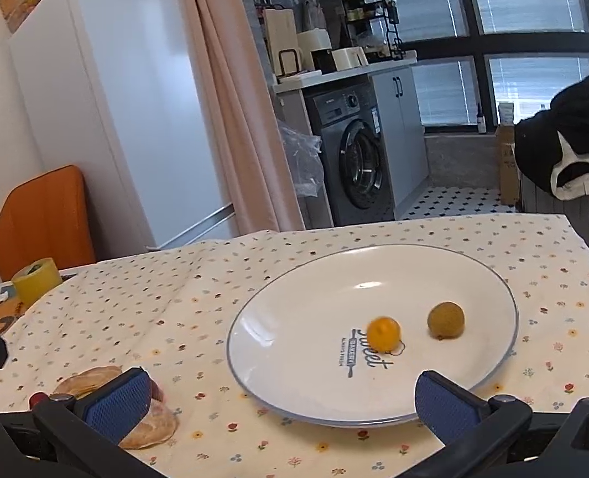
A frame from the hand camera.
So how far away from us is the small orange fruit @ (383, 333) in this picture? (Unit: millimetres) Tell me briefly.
About 285 millimeters from the camera.
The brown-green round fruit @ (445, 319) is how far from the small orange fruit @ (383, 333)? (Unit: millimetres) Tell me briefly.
approx 46 millimeters
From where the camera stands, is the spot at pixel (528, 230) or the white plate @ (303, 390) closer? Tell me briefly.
That's the white plate @ (303, 390).
